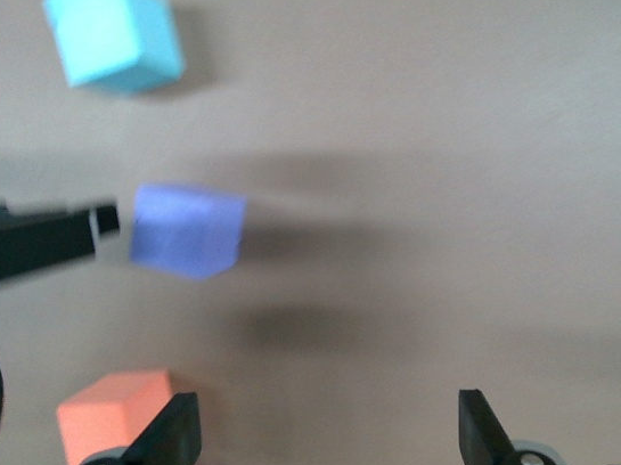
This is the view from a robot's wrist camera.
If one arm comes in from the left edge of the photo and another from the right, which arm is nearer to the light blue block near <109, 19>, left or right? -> left
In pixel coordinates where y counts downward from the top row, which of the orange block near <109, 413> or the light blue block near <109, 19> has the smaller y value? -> the light blue block
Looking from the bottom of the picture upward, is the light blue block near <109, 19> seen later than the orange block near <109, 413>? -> yes
